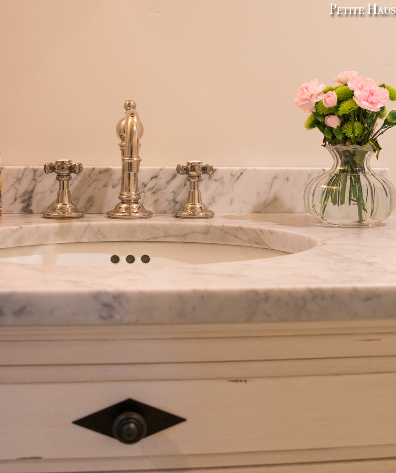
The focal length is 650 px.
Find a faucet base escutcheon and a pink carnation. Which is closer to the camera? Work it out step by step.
Faucet base escutcheon: pixel (129, 211), depth ~ 98.1 cm
Pink carnation: pixel (372, 97), depth ~ 87.2 cm
Compare the depths: 87.2 < 98.1
Answer: pink carnation
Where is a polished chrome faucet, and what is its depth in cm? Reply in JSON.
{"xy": [130, 165], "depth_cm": 97.6}
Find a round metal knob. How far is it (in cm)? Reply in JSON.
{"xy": [129, 427], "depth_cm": 64.3}
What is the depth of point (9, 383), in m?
0.64
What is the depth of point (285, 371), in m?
0.66
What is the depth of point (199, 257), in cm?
97.4
